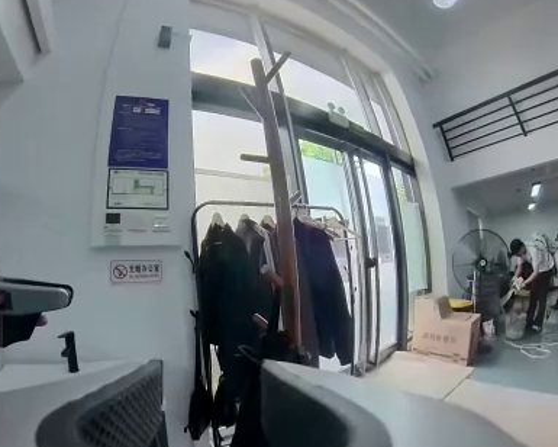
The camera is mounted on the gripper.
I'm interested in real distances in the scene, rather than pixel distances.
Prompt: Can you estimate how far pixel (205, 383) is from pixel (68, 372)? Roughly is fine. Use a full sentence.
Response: The actual distance between pixel (68, 372) and pixel (205, 383) is close to 63 centimeters.

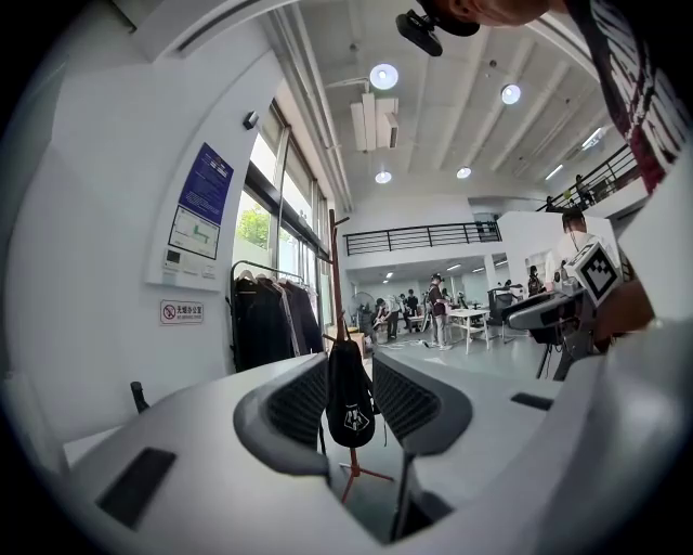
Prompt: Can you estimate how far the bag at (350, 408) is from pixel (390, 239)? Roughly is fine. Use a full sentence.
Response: The actual distance between pixel (390, 239) and the bag at (350, 408) is close to 537 centimeters.

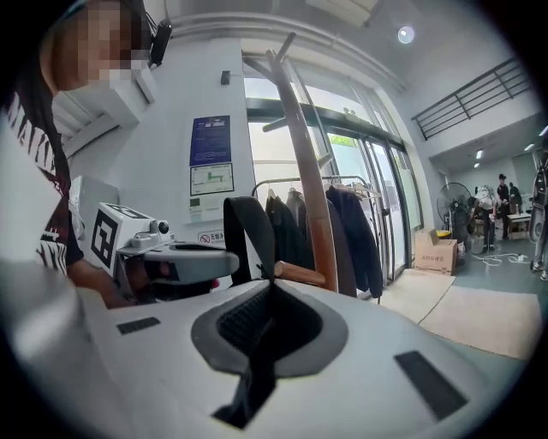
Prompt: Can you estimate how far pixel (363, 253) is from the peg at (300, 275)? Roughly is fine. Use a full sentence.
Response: The actual distance between the peg at (300, 275) and pixel (363, 253) is close to 73 centimeters.

